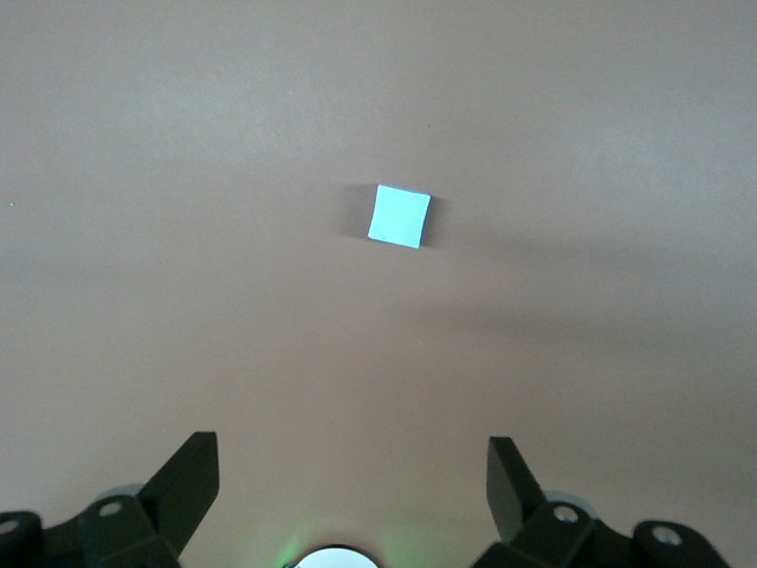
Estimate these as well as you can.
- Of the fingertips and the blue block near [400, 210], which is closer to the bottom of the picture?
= the fingertips
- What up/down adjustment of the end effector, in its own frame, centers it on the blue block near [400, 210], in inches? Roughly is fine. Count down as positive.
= -5
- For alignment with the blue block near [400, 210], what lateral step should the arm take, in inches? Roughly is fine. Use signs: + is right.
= +1
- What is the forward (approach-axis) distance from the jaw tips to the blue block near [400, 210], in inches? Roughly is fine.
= 14
